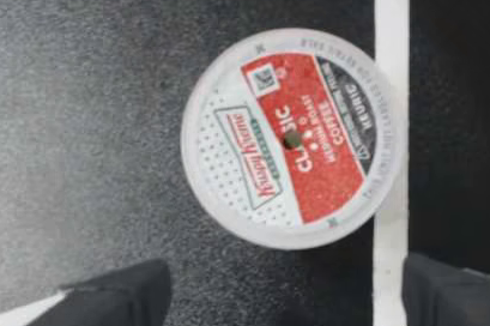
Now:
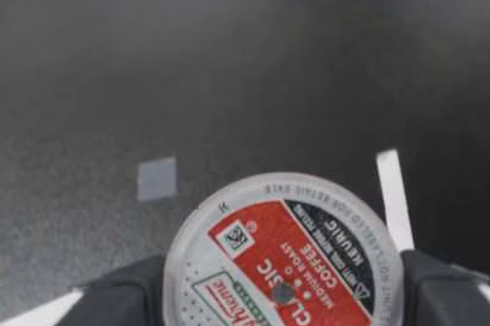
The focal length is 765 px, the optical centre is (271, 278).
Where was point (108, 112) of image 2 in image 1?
out of view
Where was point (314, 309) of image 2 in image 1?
moved
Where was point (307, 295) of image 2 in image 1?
moved
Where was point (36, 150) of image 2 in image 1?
out of view
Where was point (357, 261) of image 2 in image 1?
moved
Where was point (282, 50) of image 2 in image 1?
out of view
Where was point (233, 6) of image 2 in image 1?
out of view
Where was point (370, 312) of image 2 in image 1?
moved
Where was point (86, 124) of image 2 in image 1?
out of view
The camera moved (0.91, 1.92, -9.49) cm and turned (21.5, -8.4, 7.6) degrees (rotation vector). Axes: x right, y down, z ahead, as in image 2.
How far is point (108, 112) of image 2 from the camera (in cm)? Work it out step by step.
In image 1: out of view, so can't triangulate
Depth ≈ 37.6 cm
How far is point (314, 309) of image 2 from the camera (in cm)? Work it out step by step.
In image 1: it moved, so can't triangulate
Depth ≈ 11.7 cm
